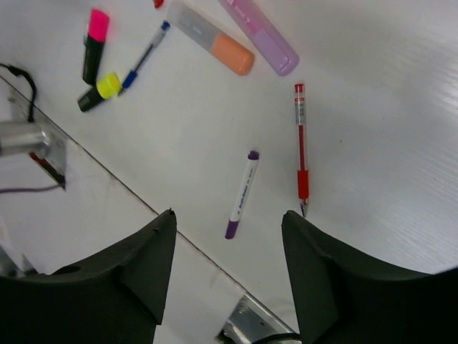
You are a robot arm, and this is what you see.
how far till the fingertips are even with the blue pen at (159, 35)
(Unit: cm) 26.5 centimeters in the pointing direction.
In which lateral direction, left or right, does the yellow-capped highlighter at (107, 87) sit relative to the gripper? Going by the photo, left.
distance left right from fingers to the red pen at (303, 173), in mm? Probably 73 millimeters to the right.
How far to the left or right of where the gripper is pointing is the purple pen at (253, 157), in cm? That's 2.6 centimeters to the right.
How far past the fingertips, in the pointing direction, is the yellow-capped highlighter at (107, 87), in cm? 27.4 centimeters forward.
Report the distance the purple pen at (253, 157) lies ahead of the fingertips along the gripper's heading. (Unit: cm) 13.7 centimeters from the fingertips.
